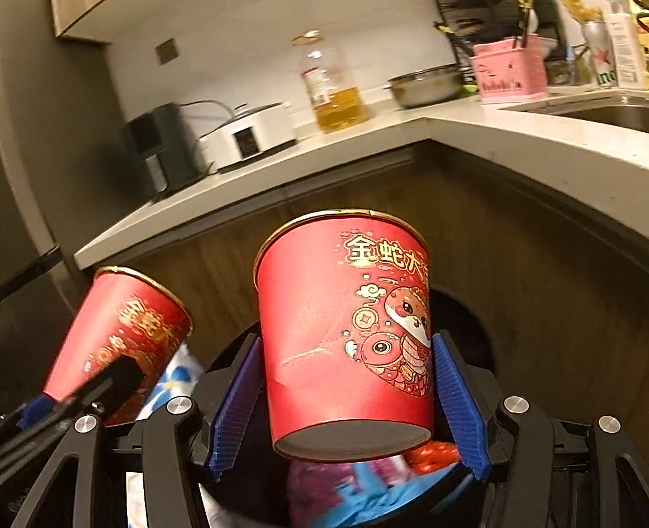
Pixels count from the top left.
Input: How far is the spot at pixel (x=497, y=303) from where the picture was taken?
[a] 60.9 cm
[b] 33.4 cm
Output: a
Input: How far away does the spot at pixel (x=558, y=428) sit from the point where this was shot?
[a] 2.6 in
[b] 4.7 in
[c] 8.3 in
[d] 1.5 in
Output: a
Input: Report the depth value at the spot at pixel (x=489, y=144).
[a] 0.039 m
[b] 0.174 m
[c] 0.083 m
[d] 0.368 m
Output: d
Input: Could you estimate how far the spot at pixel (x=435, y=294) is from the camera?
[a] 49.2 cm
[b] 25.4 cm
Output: b
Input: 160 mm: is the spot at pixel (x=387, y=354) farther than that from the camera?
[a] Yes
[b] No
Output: b
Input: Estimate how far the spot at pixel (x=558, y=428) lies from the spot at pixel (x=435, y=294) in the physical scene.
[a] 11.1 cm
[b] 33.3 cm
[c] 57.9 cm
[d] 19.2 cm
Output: d
